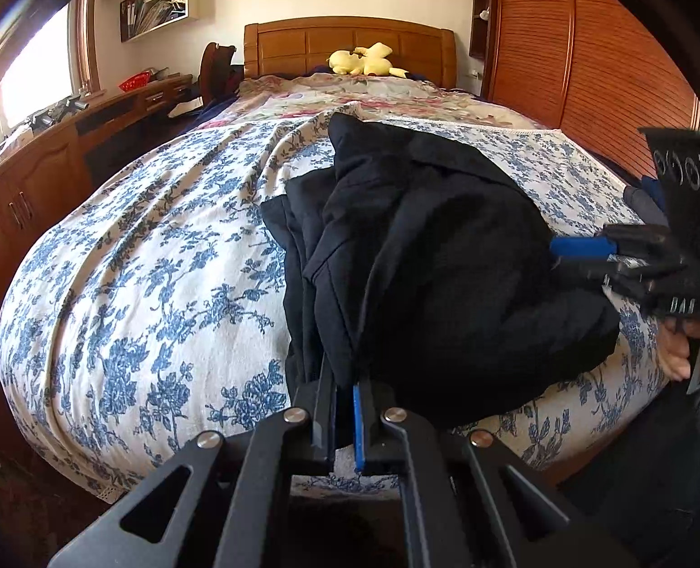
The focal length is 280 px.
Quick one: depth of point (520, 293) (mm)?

That's 119 millimeters.

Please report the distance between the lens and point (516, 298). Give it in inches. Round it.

5 inches, roughly.

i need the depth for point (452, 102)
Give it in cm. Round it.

I'd estimate 107 centimeters.

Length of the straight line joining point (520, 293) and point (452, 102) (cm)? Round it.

Close to 136 centimeters.

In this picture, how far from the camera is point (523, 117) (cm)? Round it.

About 78 centimeters.

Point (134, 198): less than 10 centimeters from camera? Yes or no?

no

